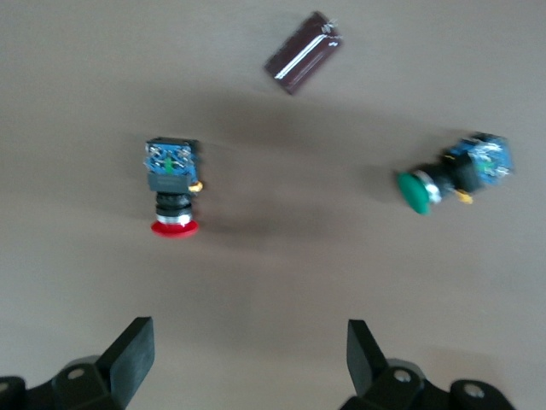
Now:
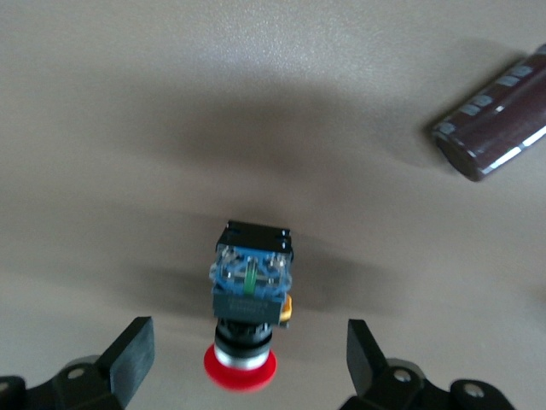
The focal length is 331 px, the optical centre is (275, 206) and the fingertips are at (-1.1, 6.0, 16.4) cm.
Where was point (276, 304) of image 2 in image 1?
[185, 179]
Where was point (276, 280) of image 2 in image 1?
[184, 164]
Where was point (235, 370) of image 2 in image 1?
[169, 225]
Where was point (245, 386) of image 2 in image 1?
[176, 235]
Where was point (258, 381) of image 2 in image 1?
[184, 232]
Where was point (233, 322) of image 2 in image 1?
[162, 193]
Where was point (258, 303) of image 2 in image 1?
[175, 178]
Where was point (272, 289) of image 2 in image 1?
[182, 169]
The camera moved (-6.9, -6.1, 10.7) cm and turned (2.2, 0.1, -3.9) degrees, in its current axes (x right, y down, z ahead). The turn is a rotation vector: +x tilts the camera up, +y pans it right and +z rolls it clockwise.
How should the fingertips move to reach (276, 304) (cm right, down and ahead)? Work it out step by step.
Match in image 1: (185, 179)
Lens distortion: small
With the camera's turn undone = (185, 179) rotated by (-2.2, -0.1, 3.9) degrees = (186, 186)
Disparity in y = 186 − 304 = -118 px
Pixels from centre = 186 − 206 = -20 px
Depth = (focal length × move down − pixels from centre × move ahead) / disparity = (331 × (-6.1) − (-20) × 10.7) / (-118) = (-2019.1 − (-214)) / (-118) = -1805.1 / (-118) = 15.3 cm
Right of the camera = (x − centre x) × depth / focal length = (276 − 275) × 15.3 / 331 = 0.0 cm
Down from the camera = (y − centre y) × depth / focal length = (304 − 206) × 15.3 / 331 = 4.5 cm
From the fingertips = (right, down, depth) − fingertips = (0.0, 4.5, 15.3) − (-1.1, 6.0, 16.4) = (1.1, -1.5, -1.1) cm
Between the fingers? maybe
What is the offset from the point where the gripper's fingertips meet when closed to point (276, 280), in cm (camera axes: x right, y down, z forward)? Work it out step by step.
Match in image 1: (184, 164)
Lens distortion: small
With the camera's turn undone = (184, 164) rotated by (-2.2, -0.1, 3.9) degrees = (186, 171)
Disparity in y = 171 − 280 = -109 px
Pixels from centre = 171 − 206 = -35 px
Depth = (focal length × move down − pixels from centre × move ahead) / disparity = (331 × (-6.1) − (-35) × 10.7) / (-109) = (-2019.1 − (-374.5)) / (-109) = -1644.6 / (-109) = 15.1 cm
Right of the camera = (x − centre x) × depth / focal length = (276 − 275) × 15.1 / 331 = 0.0 cm
Down from the camera = (y − centre y) × depth / focal length = (280 − 206) × 15.1 / 331 = 3.4 cm
From the fingertips = (right, down, depth) − fingertips = (0.0, 3.4, 15.1) − (-1.1, 6.0, 16.4) = (1.1, -2.6, -1.3) cm
Between the fingers? no
